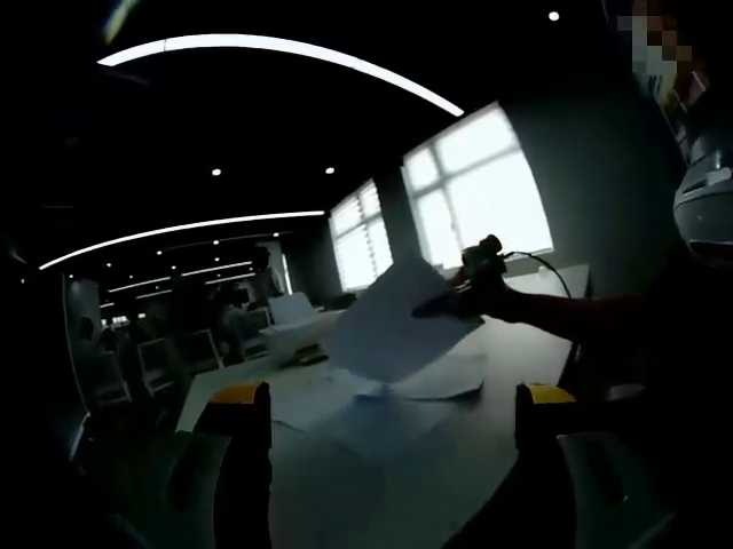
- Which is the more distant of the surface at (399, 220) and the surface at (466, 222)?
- The surface at (399, 220)
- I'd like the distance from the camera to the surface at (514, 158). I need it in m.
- 2.08 meters
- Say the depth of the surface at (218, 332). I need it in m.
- 2.06 meters
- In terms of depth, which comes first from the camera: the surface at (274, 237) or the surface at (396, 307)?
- The surface at (396, 307)
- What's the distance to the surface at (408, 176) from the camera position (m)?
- 3.25 meters
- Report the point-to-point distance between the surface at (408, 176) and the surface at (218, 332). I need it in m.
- 3.15 meters
